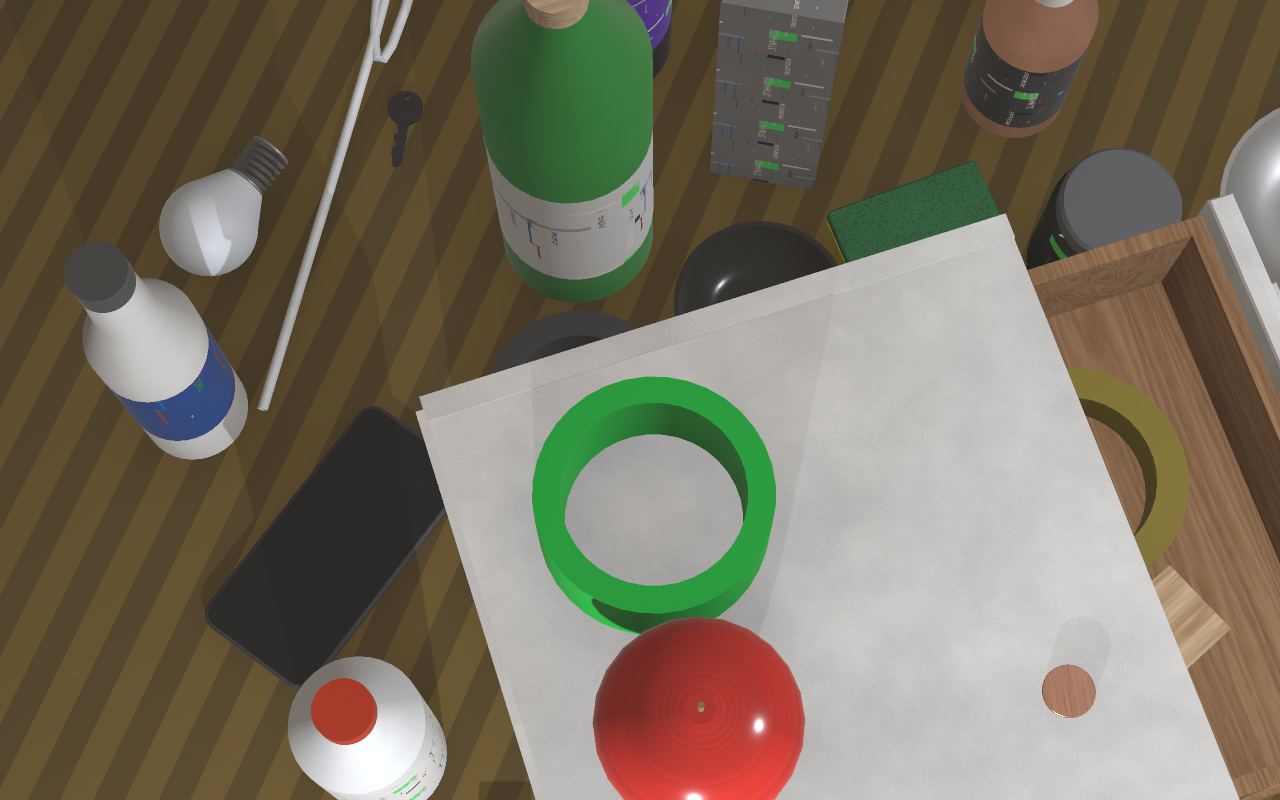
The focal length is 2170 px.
* **dist the bulb at (220, 212) to the coin at (1068, 691):** 56.9 cm
* **true width of the coin at (1068, 691):** 2.2 cm
* **the key at (403, 119) camera depth:** 128.8 cm
* **camera range to the bottle at (366, 733):** 102.8 cm
* **depth of the coin at (1068, 691):** 89.7 cm
